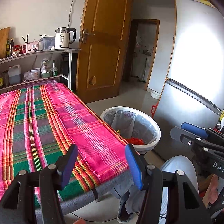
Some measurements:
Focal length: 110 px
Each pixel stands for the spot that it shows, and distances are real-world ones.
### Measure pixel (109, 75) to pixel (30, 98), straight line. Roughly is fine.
Roughly 51 inches in a straight line.

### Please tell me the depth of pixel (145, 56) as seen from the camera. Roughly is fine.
About 130 inches from the camera.

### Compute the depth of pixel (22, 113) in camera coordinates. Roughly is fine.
It's 10 inches away.

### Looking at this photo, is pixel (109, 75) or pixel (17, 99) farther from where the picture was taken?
Pixel (109, 75) is the more distant one.

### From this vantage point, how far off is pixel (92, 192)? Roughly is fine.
Looks like 5 inches.

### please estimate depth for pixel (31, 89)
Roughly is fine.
Somewhere near 16 inches.

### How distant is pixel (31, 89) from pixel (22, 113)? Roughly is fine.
approx 9 inches

